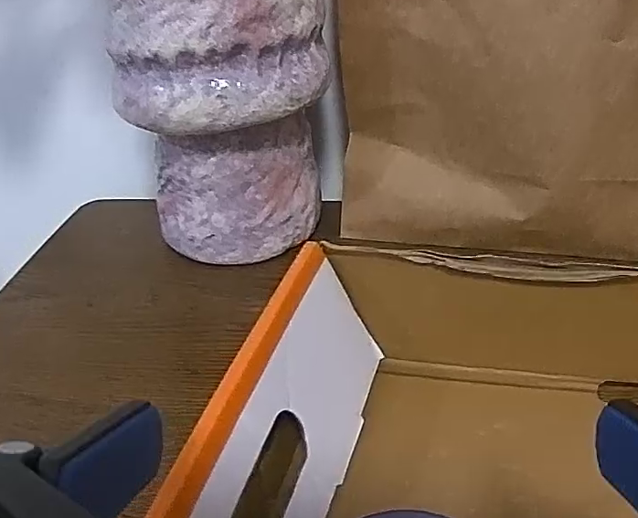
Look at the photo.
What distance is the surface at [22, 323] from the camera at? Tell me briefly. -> Close to 388 mm.
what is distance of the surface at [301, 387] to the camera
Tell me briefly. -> The depth is 257 mm.
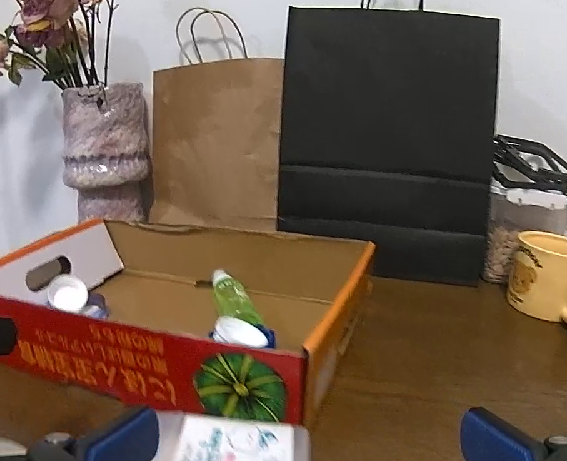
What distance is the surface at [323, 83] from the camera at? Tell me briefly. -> Close to 532 mm.
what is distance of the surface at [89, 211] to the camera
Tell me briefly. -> The depth is 653 mm.
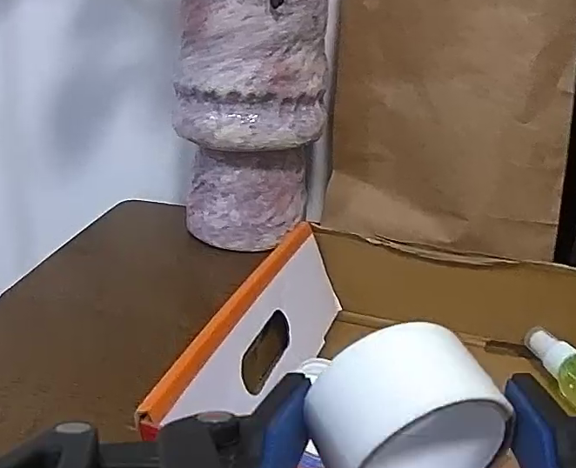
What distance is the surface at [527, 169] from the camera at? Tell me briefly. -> Close to 509 mm.
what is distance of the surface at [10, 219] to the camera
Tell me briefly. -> The depth is 768 mm.
